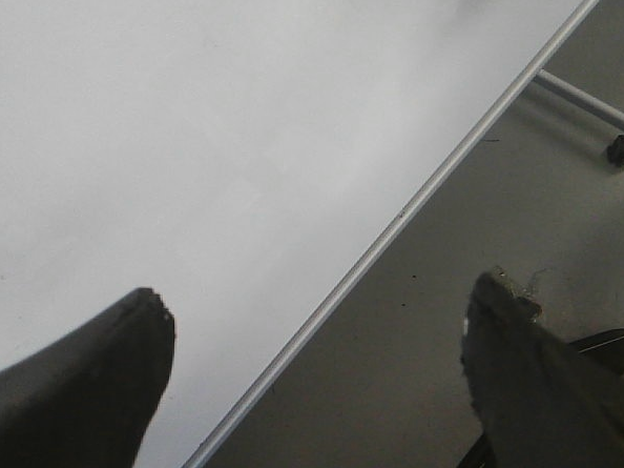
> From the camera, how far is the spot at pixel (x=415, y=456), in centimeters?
104.2 centimeters, roughly.
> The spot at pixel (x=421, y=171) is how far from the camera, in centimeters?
It's about 47.9 centimeters away.
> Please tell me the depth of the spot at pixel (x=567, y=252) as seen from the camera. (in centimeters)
Roughly 111.9 centimeters.
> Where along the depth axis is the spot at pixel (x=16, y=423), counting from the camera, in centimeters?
Maybe 6.8 centimeters.
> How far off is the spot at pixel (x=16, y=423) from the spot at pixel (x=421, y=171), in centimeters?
Close to 44.2 centimeters.
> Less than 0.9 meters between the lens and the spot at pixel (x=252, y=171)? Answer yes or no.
Yes.
